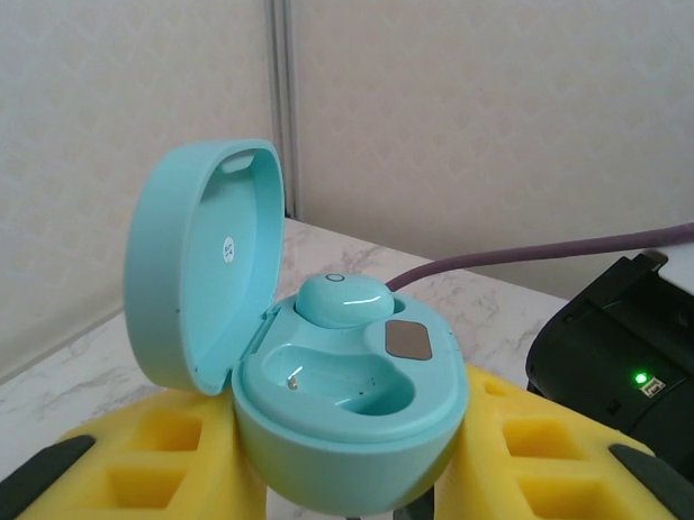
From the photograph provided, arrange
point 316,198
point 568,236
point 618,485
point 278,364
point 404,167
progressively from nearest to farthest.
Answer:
1. point 618,485
2. point 278,364
3. point 568,236
4. point 404,167
5. point 316,198

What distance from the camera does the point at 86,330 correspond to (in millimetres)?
611

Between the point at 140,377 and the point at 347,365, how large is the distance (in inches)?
20.74

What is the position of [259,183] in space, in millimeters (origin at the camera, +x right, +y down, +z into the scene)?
(-19, -17, 97)

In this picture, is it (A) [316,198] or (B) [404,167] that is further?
(A) [316,198]

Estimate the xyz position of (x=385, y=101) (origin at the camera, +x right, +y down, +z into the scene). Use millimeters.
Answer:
(66, -276, 765)

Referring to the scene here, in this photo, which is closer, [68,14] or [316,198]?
[68,14]

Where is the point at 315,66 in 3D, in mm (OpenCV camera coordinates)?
(-58, -353, 802)

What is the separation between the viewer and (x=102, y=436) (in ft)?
0.201

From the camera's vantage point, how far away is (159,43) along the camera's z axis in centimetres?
59.6

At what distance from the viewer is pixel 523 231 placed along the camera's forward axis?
74.7 centimetres

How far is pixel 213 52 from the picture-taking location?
686 mm

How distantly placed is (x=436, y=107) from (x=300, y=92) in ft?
0.901

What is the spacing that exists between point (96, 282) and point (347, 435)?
2.191 feet

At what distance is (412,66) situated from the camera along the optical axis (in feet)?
2.342

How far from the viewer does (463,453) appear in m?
0.062

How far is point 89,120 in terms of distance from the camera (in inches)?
21.31

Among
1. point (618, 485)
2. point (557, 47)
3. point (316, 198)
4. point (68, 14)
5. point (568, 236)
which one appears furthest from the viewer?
point (316, 198)

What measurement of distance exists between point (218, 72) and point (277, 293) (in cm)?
37.1

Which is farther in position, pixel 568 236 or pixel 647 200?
pixel 568 236

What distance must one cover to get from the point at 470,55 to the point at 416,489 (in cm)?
71.1

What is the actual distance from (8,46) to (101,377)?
1.221 feet

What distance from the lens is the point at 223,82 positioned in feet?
2.378
